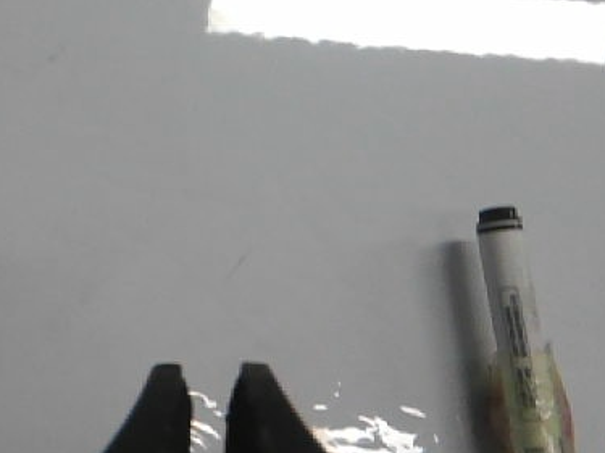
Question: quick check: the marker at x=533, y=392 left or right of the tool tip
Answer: right

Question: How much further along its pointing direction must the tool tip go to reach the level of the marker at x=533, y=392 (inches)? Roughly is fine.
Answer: 5

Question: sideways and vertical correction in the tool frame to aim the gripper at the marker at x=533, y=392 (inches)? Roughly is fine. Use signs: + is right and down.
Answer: (4, 3)

